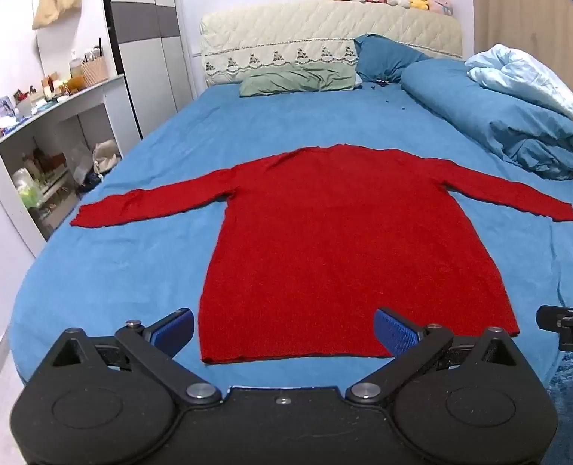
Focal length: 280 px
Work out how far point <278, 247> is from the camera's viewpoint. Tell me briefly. Around 0.397 metres.
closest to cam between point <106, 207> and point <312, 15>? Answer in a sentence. Point <106, 207> is closest.
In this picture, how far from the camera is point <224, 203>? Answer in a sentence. I'd say 0.511 metres.
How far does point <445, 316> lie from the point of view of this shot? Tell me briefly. 0.272 metres or so.
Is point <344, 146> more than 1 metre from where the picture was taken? No
